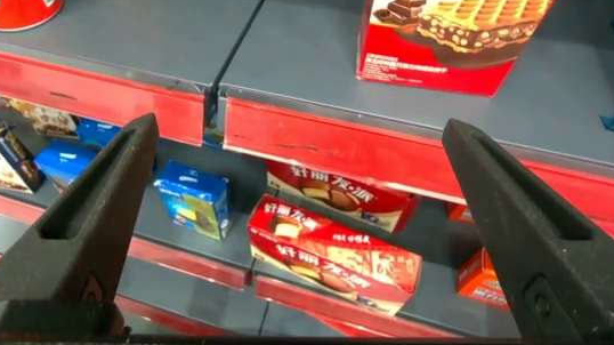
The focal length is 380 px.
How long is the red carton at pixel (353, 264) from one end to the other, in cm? roughly 23.8 cm
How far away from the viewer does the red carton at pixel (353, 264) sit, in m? roughly 0.501 m
